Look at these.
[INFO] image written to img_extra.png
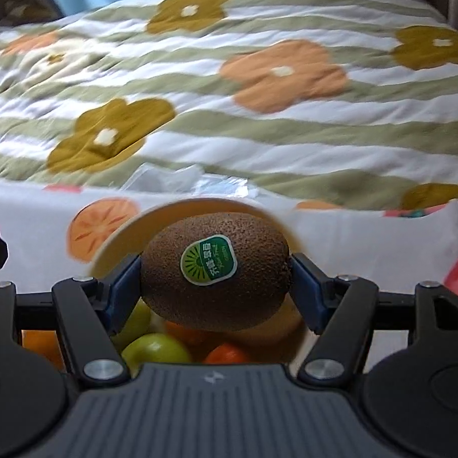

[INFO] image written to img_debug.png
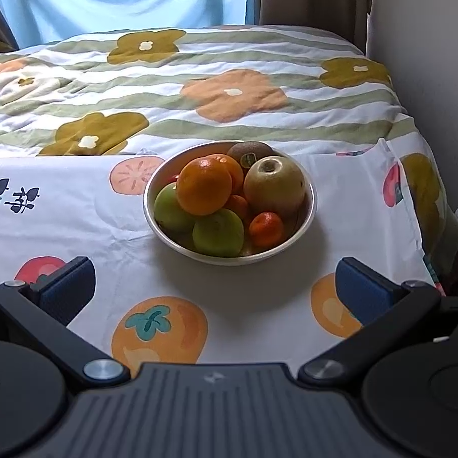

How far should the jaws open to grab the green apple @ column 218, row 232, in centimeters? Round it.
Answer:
5 cm.
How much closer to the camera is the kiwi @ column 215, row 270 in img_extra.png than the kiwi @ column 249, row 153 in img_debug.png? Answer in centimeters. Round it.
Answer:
35 cm.
